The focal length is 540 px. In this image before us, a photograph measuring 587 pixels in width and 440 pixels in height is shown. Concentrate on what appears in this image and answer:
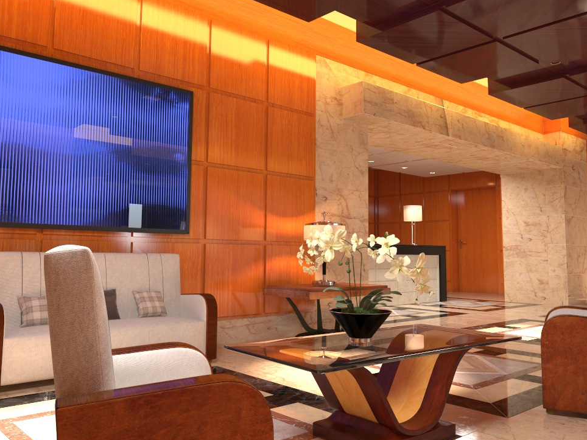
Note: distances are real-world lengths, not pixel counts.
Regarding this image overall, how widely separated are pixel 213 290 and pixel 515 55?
4380mm

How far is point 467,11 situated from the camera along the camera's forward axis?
5119 millimetres

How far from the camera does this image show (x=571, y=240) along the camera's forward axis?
11.0 metres

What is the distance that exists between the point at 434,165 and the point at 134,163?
8390mm

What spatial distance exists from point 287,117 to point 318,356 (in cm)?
434

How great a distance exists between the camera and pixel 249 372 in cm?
435

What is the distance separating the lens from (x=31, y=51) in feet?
14.6

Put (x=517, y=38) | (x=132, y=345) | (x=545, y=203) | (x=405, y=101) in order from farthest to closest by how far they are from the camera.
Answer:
(x=545, y=203) > (x=405, y=101) > (x=517, y=38) > (x=132, y=345)

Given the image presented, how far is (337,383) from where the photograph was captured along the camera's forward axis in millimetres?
2771

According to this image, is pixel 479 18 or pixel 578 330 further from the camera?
pixel 479 18

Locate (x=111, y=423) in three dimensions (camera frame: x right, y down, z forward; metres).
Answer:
(-0.45, 0.51, 1.36)

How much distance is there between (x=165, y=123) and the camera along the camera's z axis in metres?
5.21

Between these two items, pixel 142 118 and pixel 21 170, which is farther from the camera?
pixel 142 118

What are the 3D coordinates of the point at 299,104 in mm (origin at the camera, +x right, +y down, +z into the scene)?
(78, -1408, 6513)

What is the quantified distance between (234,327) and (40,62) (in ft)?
10.4

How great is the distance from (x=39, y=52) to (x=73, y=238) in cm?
161

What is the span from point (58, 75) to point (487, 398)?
13.7ft

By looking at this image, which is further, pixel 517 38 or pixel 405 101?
pixel 405 101

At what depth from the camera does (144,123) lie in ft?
16.6

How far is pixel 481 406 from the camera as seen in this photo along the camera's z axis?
3481 millimetres

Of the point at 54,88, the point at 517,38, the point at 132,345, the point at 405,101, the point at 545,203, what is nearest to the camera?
the point at 132,345

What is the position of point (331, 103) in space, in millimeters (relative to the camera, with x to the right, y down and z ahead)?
(494, -1511, 6958)

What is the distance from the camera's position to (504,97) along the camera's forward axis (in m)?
7.95
